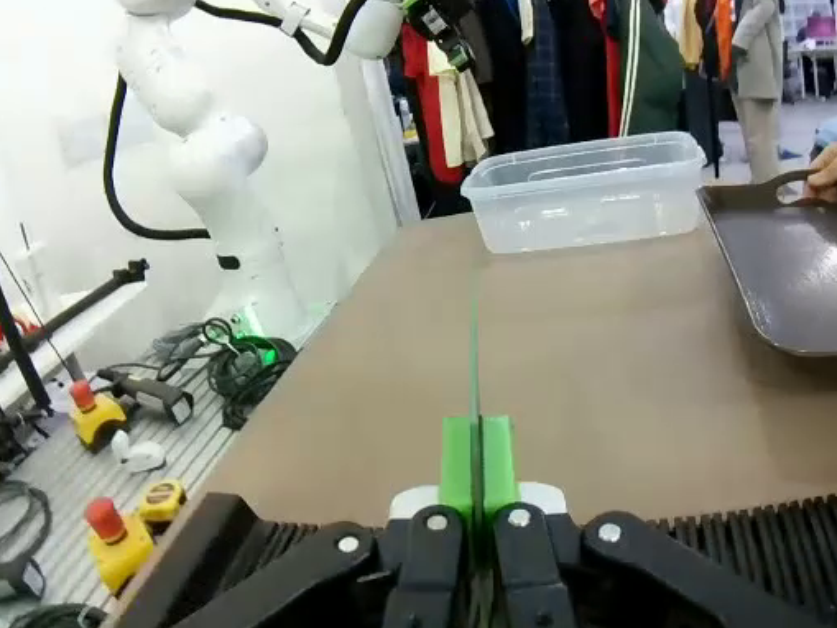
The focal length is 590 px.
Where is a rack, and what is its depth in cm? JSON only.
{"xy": [798, 571], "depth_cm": 25.4}
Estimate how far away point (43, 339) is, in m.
0.979
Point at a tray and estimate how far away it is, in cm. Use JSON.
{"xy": [814, 265], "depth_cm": 47.3}
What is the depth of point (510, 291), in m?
0.702
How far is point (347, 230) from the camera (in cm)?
208.1
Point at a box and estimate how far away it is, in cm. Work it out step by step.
Pixel: (592, 193)
Edges: (473, 207), (703, 180)
Apparent span = sqrt((703 - 473)^2 + (207 - 180)^2) = 232 px
True span ≈ 30.5 cm
Depth = focal length * true span / apparent span = 590 * 30.5 / 232 = 77.6 cm
